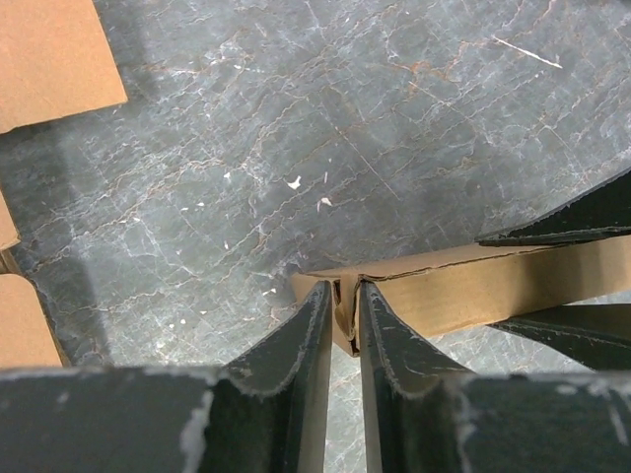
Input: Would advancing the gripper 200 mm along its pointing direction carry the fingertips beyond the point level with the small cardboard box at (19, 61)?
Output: yes
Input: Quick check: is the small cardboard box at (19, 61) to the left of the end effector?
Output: yes
